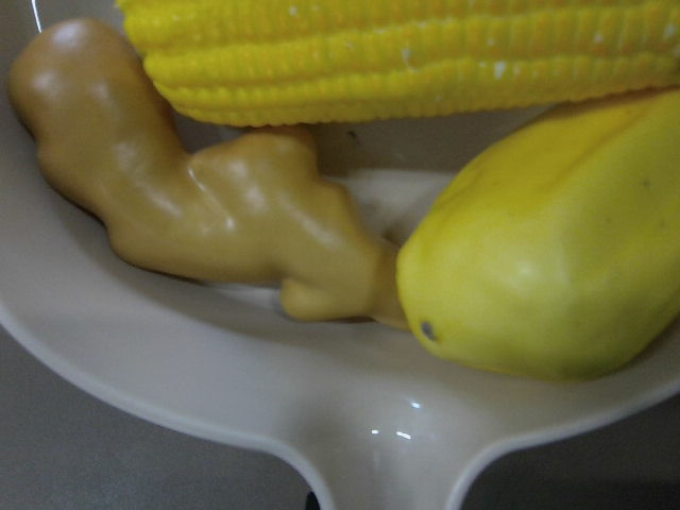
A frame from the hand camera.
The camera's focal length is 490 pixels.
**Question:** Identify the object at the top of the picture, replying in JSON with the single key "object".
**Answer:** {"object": "ear of corn"}

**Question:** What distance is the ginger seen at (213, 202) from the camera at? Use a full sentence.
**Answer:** The distance from the camera to the ginger seen at (213, 202) comes out to 13.8 cm.

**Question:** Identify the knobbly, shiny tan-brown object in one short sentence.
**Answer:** It is a piece of ginger root, apparently a plastic imitation.

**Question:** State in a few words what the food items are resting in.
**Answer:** A glossy white dish

